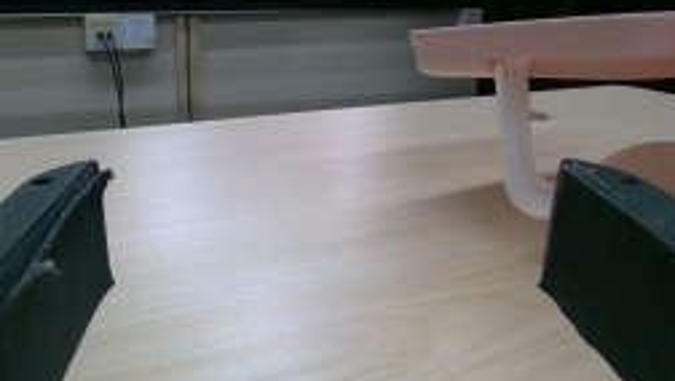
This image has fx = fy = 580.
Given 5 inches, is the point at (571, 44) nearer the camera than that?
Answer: no
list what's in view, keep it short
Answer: gripper jaws, pink stand-like object, table, wall socket, cables
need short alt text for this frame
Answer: Wrist-cam view of an open gripper near a pink object
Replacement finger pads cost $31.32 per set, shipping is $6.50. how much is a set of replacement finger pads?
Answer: $31.32
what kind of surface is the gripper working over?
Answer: It's a light wood-grain tabletop.
